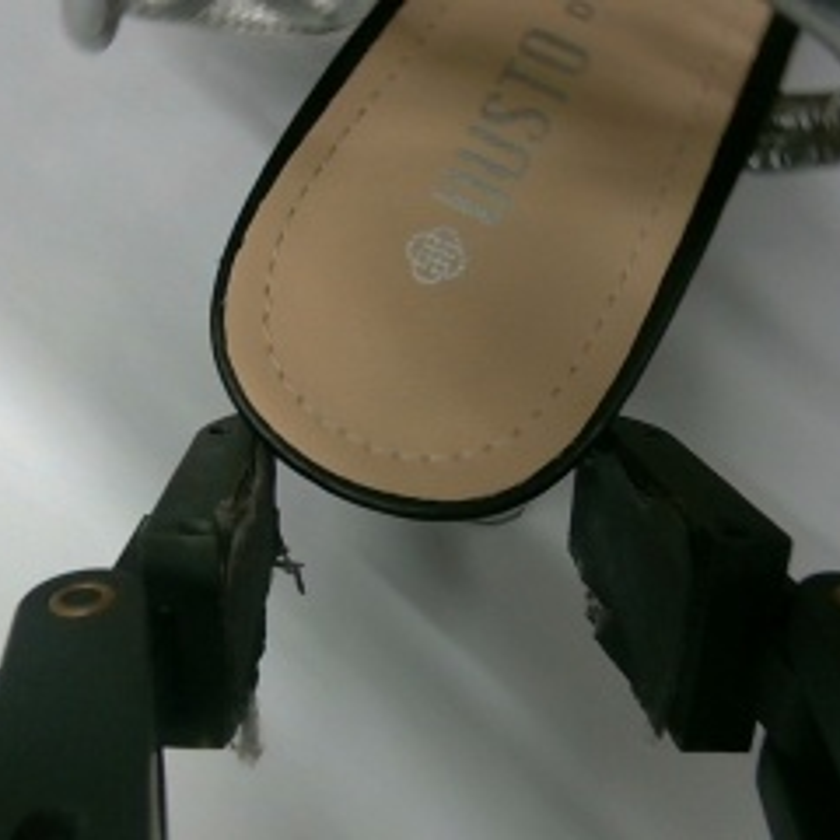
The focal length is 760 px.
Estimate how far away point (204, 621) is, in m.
0.070
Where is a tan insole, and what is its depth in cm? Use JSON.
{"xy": [467, 229], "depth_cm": 8.2}
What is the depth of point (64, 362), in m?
0.149
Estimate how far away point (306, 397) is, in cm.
7.7
